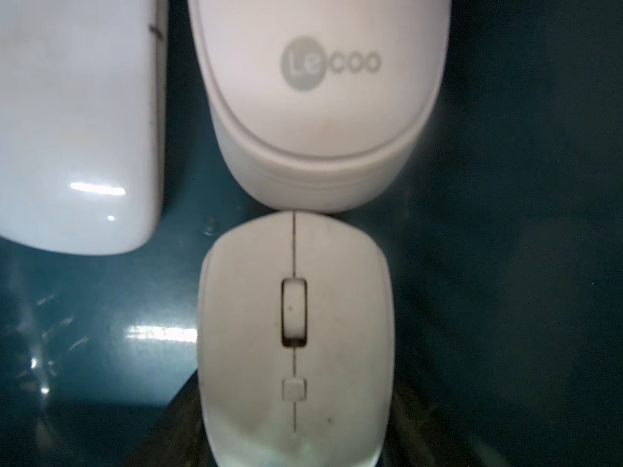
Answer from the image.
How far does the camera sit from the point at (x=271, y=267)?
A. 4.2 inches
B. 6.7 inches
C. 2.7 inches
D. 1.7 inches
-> C
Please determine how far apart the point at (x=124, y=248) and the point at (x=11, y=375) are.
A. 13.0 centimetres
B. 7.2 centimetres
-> B
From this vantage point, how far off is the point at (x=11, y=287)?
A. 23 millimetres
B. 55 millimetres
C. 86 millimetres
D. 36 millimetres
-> C
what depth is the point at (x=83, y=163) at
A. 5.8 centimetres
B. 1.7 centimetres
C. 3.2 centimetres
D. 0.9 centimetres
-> A
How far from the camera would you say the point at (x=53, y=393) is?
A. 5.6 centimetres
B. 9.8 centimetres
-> B
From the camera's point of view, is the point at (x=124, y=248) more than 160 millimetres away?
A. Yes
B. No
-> B
